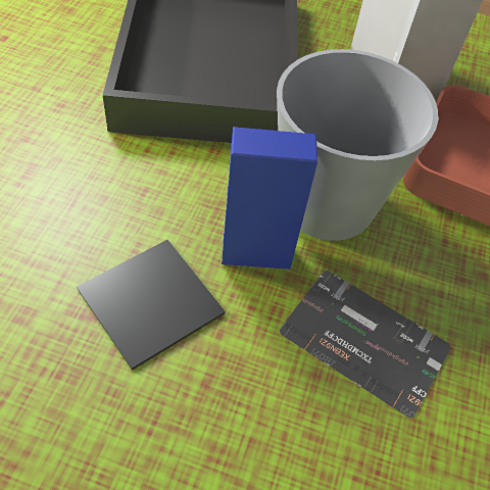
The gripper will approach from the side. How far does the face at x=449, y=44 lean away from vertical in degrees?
0
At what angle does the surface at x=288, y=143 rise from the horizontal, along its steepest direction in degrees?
0
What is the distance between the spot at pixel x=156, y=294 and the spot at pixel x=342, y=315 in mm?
109
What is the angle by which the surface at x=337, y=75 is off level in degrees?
81
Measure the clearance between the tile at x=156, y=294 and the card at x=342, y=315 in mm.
33
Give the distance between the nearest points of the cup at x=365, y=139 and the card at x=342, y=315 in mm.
24
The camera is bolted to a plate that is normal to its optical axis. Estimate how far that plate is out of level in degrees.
36
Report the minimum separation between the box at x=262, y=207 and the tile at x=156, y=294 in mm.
18
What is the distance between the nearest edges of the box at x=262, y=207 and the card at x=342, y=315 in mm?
17
